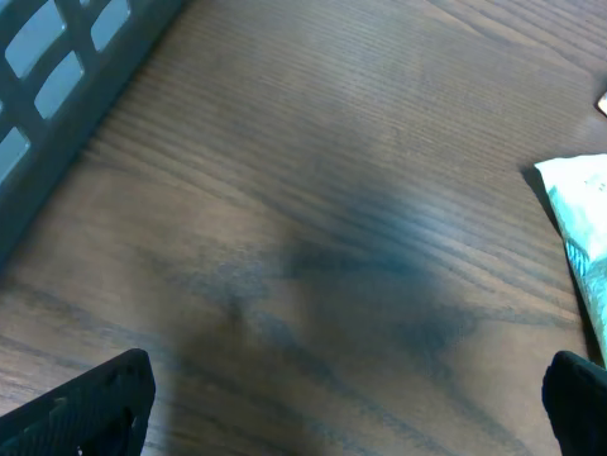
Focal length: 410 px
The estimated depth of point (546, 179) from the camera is 21.5cm.
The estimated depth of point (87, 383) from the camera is 8.2cm.
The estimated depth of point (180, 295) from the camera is 18.5cm.
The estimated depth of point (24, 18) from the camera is 14.5cm.
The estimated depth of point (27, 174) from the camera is 17.4cm.
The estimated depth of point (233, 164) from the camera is 21.1cm.
